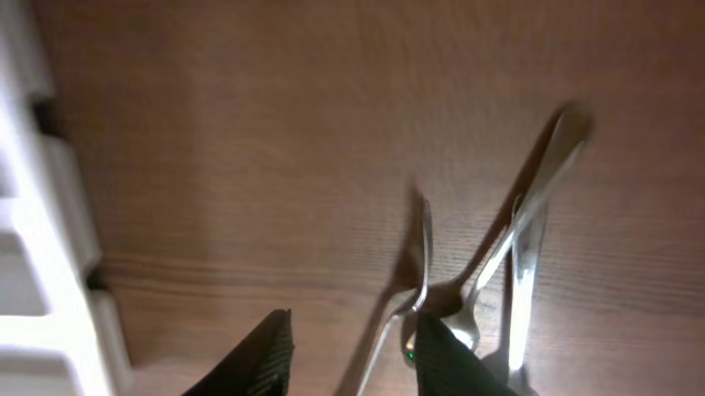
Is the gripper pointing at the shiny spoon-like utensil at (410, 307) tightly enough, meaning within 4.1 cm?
Nope.
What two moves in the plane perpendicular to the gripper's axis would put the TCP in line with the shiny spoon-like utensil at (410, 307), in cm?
4 cm right, 9 cm down.
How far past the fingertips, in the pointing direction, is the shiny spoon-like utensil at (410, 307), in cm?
11 cm.
